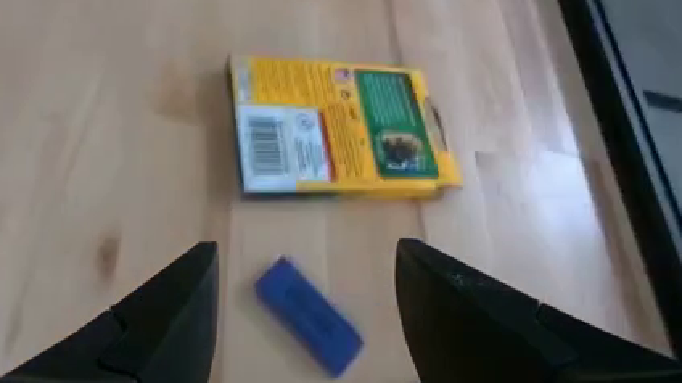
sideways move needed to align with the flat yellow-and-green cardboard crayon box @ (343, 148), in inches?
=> Right: 1.0 inches.
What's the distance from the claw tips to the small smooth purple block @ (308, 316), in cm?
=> 11.1 centimetres.
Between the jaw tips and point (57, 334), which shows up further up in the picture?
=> The jaw tips.
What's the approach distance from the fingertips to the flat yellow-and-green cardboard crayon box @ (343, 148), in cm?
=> 14.4 centimetres.
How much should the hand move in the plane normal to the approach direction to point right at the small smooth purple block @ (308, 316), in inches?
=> Right: 0.2 inches, then down: 2.8 inches.
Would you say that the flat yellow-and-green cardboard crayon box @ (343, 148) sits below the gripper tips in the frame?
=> No.
